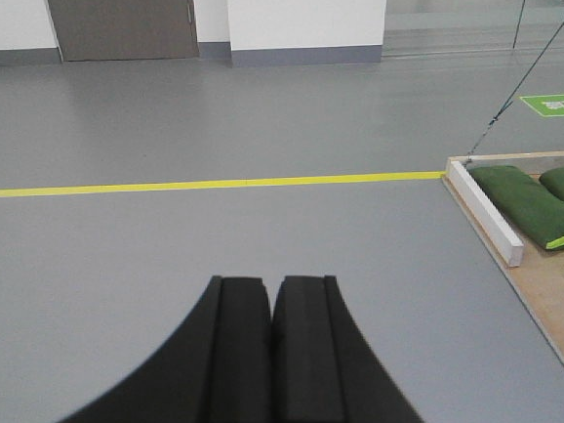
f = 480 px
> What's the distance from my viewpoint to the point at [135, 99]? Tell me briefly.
Somewhere near 264 cm.
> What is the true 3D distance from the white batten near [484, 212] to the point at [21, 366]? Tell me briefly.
Somewhere around 136 cm.
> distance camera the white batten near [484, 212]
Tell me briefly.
Estimated at 153 cm.
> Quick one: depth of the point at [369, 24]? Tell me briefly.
292 cm, roughly.
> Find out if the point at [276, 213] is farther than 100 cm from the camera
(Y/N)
Y
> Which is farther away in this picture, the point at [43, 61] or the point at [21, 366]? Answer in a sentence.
The point at [43, 61] is farther.
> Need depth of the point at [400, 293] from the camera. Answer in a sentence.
The point at [400, 293] sits about 135 cm away.
